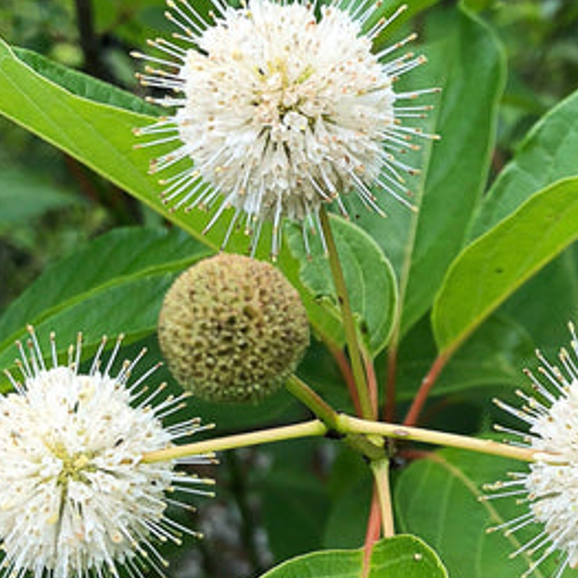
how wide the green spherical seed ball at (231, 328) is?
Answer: The estimated width of the green spherical seed ball at (231, 328) is 1.7 cm.
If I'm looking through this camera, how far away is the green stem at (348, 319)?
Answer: Looking through the camera, the green stem at (348, 319) is about 20.3 cm away.
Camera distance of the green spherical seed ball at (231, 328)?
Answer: Along the camera's viewing axis, the green spherical seed ball at (231, 328) is 19.1 cm out.
